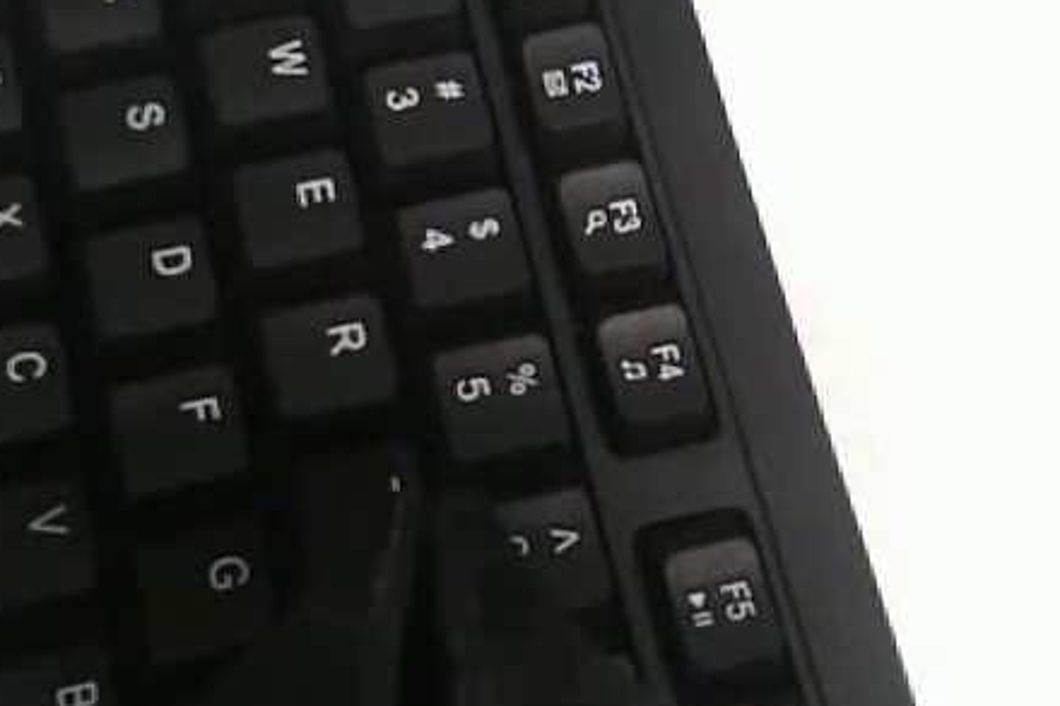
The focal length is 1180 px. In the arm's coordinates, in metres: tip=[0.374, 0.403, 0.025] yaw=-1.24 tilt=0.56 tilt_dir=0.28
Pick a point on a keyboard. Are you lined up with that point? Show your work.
Keyboard: at (131, 150)
Where the gripper would land: (411, 631)
Gap right in the picture ≈ -0.036 m
Gap up in the picture ≈ 0.057 m
Picture right, in the arm's axes = (cos(yaw), sin(yaw)) = (cos(-1.24), sin(-1.24)) = (0.325, -0.946)
Picture up, in the arm's axes = (-sin(yaw), cos(yaw)) = (0.946, 0.325)
Move = gap right · picture right + gap up · picture up = -0.036 · (0.325, -0.946) + 0.057 · (0.946, 0.325) = (0.042, 0.053) m
Target = tip + move = (0.374, 0.403) + (0.042, 0.053) = (0.416, 0.456) m
Distance to move = √(0.042² + 0.053²) = 0.068 m
Lined up (within 0.02 m)? 0.068 ≥ 0.02, so no
